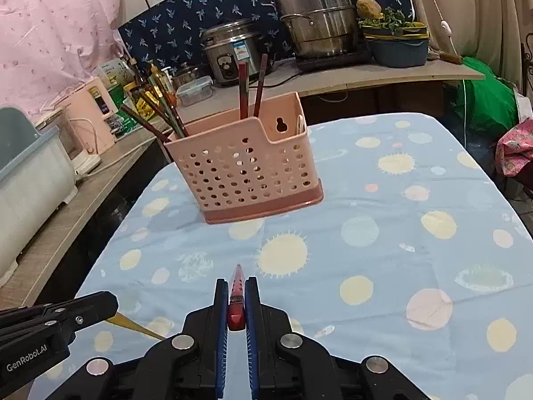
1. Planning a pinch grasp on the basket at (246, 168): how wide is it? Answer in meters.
0.179 m
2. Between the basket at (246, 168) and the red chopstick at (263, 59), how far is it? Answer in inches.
6.0 in
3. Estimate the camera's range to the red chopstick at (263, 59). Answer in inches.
12.8 in
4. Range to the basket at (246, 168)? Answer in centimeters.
35.8 cm
